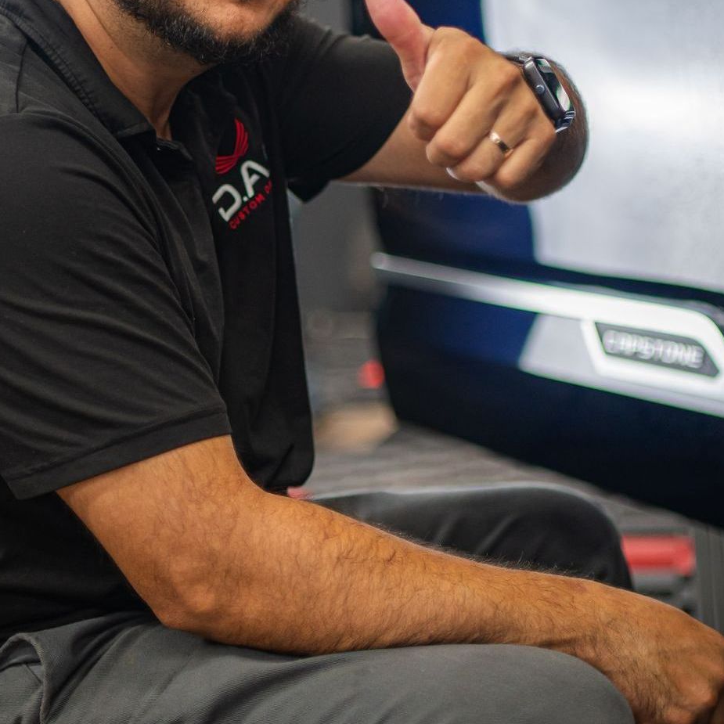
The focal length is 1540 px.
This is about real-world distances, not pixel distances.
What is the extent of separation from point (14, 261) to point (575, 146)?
2.37 feet

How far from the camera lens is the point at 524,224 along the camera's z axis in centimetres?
197

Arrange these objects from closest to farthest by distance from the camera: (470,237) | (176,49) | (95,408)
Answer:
(95,408), (176,49), (470,237)

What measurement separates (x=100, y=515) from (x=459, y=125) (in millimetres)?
549

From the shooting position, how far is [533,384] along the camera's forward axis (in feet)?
6.58

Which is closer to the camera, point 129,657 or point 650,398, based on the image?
point 129,657

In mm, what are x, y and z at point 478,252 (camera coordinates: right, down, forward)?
(156, -148, 2097)

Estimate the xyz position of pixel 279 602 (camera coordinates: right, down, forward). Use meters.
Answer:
(-0.06, 0.18, 1.18)

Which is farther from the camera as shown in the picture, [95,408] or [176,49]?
[176,49]

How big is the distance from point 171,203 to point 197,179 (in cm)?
7

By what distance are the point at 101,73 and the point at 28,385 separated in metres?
0.33

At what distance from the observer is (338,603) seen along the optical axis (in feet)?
3.88

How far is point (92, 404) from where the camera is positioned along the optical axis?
1.14m

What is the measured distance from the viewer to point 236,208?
1501 millimetres

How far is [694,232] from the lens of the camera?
5.43ft

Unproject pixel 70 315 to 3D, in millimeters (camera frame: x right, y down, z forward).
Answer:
(-220, -35, 1148)

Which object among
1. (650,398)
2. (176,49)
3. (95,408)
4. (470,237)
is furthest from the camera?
(470,237)

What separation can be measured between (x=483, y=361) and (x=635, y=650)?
93 centimetres

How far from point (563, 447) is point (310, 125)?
1.79 feet

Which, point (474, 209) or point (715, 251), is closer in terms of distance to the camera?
point (715, 251)

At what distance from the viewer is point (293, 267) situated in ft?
5.31

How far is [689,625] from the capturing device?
4.11 feet

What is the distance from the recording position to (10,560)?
4.16 feet
